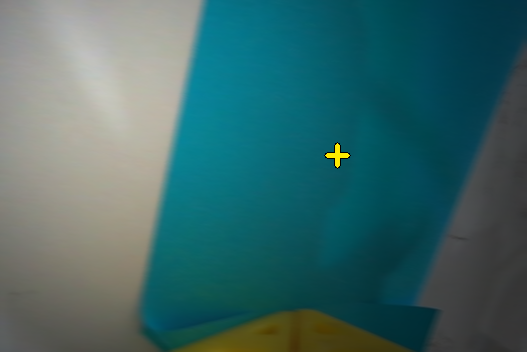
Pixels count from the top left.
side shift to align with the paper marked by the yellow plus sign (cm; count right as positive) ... 1
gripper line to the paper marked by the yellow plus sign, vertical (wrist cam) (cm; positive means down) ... -5
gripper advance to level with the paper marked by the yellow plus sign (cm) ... 1
